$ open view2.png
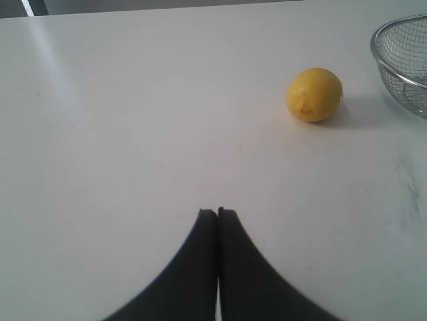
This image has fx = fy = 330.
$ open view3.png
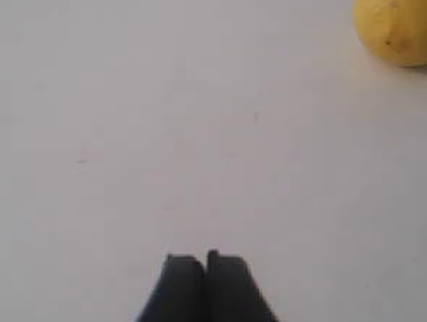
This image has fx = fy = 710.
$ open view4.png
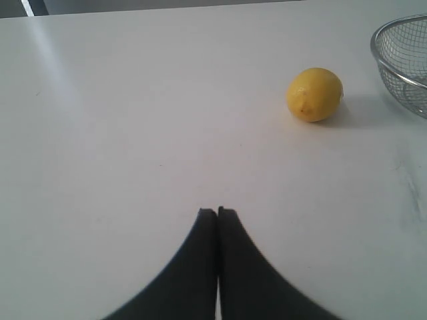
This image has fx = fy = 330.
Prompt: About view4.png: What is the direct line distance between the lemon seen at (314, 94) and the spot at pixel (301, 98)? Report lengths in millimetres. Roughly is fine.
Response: It's about 14 millimetres.

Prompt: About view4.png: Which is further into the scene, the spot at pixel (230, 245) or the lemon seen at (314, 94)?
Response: That would be the lemon seen at (314, 94).

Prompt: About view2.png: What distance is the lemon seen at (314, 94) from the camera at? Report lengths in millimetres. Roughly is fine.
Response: The lemon seen at (314, 94) sits about 337 millimetres away.

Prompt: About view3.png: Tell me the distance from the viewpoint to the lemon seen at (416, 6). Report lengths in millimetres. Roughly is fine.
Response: I'd say 335 millimetres.

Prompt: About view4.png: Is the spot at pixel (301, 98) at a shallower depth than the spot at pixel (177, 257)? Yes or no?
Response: no

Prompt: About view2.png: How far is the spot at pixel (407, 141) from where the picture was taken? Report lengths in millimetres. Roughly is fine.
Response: Depth: 340 millimetres.

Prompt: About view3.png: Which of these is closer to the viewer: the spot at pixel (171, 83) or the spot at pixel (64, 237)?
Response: The nearer one is the spot at pixel (64, 237).

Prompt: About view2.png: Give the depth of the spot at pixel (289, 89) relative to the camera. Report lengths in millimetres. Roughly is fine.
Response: I'd say 363 millimetres.

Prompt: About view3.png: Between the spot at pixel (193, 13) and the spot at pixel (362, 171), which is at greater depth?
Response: That would be the spot at pixel (193, 13).

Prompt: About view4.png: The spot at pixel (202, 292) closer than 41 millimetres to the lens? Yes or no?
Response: no

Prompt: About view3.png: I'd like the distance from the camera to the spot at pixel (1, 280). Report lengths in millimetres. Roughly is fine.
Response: It's about 278 millimetres away.

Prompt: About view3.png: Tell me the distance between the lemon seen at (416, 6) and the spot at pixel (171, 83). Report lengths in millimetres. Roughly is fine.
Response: Estimated: 125 millimetres.

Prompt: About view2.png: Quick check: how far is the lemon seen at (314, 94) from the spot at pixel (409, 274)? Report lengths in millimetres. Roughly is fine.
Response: The distance is about 179 millimetres.

